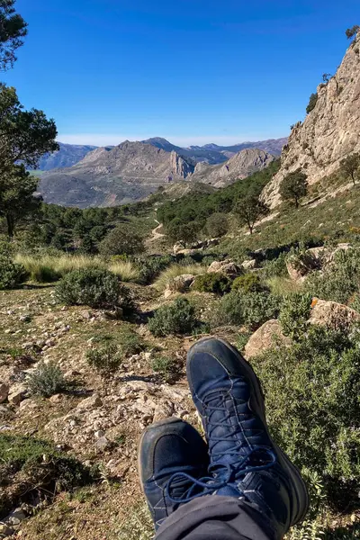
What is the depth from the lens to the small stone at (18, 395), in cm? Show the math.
Edges: (16, 384), (16, 405)
Real size across the line of sight: about 22.3 cm
Apparent size = 405 - 384 = 21 px
Focal length: about 340 px
Distance from the camera = focal length * real size / apparent size = 340 * 22.3 / 21 = 361.0 cm
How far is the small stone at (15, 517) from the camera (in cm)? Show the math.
Edges: (23, 508), (8, 523)
Real size across the line of sight: about 13.4 cm
Apparent size = sqrt((23 - 8)^2 + (523 - 508)^2) = 21 px
Distance from the camera = focal length * real size / apparent size = 340 * 13.4 / 21 = 217.0 cm
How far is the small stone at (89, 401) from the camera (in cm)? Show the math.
Edges: (77, 406), (101, 399)
Real size across the line of sight: about 25.9 cm
Apparent size = sqrt((101 - 77)^2 + (406 - 399)^2) = 25 px
Distance from the camera = focal length * real size / apparent size = 340 * 25.9 / 25 = 352.2 cm
